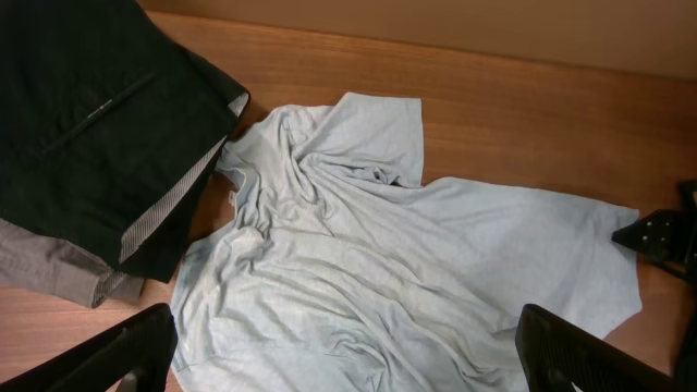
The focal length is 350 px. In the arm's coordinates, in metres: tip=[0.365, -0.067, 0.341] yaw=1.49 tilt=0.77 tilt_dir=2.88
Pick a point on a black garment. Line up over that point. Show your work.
Black garment: at (117, 114)
Spot straight below the gripper: (298, 309)
Error right in the image ≈ -0.189 m
Error up in the image ≈ 0.180 m
Image right, in the arm's axes = (cos(yaw), sin(yaw)) = (cos(1.49), sin(1.49)) = (0.081, 0.997)
Image up, in the arm's axes = (-sin(yaw), cos(yaw)) = (-0.997, 0.081)
Move = error right × image right + error up × image up = -0.189 × (0.081, 0.997) + 0.180 × (-0.997, 0.081) = (-0.195, -0.174) m
New position = tip + move = (0.365, -0.067) + (-0.195, -0.174) = (0.170, -0.241) m
Length of the move = √((-0.195)² + (-0.174)²) = 0.261 m
Lined up to begin with (within 0.02 m)? 0.261 ≥ 0.02, so no
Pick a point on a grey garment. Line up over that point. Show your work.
Grey garment: at (356, 290)
Spot straight below the gripper: (298, 309)
Error right in the image ≈ 0.071 m
Error up in the image ≈ 0.023 m
Image right, in the arm's axes = (cos(yaw), sin(yaw)) = (cos(1.49), sin(1.49)) = (0.081, 0.997)
Image up, in the arm's axes = (-sin(yaw), cos(yaw)) = (-0.997, 0.081)
Move = error right × image right + error up × image up = 0.071 × (0.081, 0.997) + 0.023 × (-0.997, 0.081) = (-0.017, 0.073) m
New position = tip + move = (0.365, -0.067) + (-0.017, 0.073) = (0.348, 0.006) m
Length of the move = √((-0.017)² + 0.073²) = 0.075 m
Lined up to begin with (within 0.02 m)? 0.075 ≥ 0.02, so no
